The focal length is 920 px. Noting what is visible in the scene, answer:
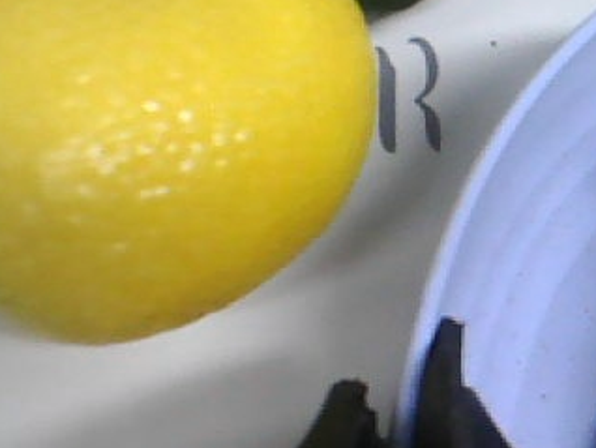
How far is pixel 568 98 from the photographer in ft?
0.542

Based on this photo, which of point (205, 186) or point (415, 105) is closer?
point (205, 186)

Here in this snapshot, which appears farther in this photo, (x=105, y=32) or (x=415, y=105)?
(x=415, y=105)

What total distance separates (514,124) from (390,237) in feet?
0.167

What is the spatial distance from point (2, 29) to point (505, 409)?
0.102 metres

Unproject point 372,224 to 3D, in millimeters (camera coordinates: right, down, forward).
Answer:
(15, 0, 192)

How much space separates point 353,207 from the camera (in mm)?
192

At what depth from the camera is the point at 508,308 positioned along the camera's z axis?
6.52 inches

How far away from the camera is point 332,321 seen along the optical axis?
17.9 cm

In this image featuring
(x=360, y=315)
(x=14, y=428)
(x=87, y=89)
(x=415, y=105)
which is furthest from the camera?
(x=415, y=105)

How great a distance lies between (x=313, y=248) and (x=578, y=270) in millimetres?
53

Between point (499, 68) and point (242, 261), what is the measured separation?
111 mm

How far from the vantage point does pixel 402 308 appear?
18.6 centimetres

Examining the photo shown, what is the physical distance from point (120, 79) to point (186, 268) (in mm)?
28

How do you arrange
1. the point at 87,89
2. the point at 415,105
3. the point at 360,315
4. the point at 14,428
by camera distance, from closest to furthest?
the point at 87,89 < the point at 14,428 < the point at 360,315 < the point at 415,105

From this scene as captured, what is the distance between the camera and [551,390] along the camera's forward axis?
0.169m

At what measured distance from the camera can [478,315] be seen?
0.160 meters

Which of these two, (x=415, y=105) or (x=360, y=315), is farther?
(x=415, y=105)

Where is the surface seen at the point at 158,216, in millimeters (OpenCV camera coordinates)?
(-19, -1, 132)

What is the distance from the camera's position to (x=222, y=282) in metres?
0.139

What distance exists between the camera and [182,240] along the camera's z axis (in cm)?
13.4

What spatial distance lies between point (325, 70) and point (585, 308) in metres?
0.074

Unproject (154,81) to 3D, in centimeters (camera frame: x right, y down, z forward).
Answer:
(-1.9, -1.9, 12.9)
